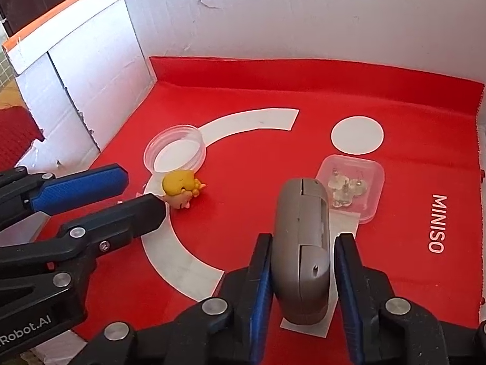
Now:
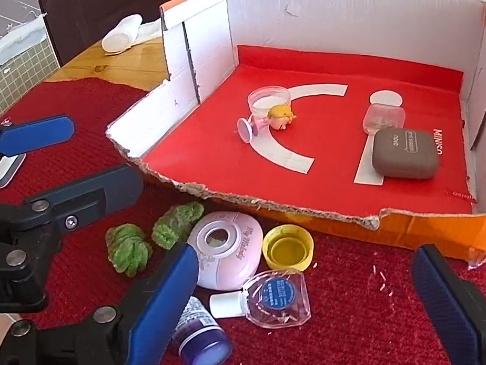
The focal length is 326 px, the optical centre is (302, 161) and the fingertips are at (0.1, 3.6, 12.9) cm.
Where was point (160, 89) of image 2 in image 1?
[30, 155]
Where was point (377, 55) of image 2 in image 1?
[345, 59]
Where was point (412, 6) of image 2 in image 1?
out of view
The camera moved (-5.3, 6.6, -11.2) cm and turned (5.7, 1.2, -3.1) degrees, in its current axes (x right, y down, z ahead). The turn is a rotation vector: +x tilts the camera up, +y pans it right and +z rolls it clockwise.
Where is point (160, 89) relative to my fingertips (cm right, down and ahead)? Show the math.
Match in image 1: (30, 155)
Lens distortion: too large to triangulate
Depth by eye: about 26.3 cm
Right of the camera: about -12.5 cm
Down from the camera: about -6.4 cm
Offset = (right, down, depth) - fingertips = (-12.5, -6.4, 26.3) - (0.1, 3.6, 12.9) = (-12.6, -10.0, 13.4) cm
If I closed now, would that point be between the fingertips? no
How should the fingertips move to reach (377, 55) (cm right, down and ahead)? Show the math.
Match in image 1: (345, 59)
Lens distortion: too large to triangulate
Depth by eye: about 32.2 cm
Right of the camera: about 7.9 cm
Down from the camera: about -11.1 cm
Offset = (right, down, depth) - fingertips = (7.9, -11.1, 32.2) - (0.1, 3.6, 12.9) = (7.8, -14.7, 19.3) cm
If I closed now, would that point be between the fingertips? no
